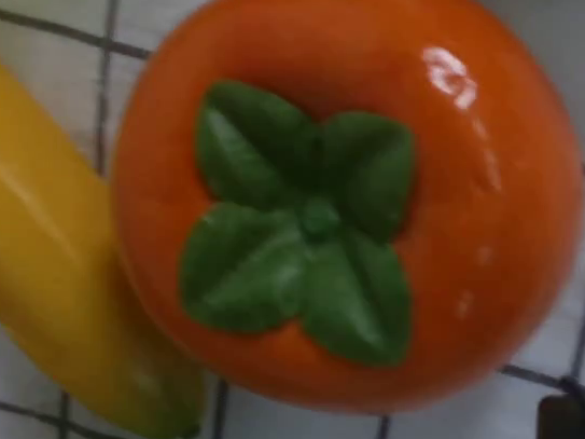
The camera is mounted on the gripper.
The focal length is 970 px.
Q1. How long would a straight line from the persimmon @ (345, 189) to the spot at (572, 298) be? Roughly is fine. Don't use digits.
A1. Seven centimetres

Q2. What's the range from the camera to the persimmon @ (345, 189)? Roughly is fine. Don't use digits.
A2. Sixteen centimetres

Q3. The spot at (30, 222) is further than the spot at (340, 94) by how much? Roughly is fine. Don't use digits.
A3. Five centimetres

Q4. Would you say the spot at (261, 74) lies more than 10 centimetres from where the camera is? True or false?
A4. True

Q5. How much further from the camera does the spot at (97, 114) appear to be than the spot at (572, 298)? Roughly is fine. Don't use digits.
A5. Three centimetres

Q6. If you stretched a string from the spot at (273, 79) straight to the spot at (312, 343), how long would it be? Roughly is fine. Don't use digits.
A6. Four centimetres

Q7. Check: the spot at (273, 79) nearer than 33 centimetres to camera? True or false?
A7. True

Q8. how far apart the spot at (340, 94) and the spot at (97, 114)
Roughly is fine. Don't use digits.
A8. Ten centimetres

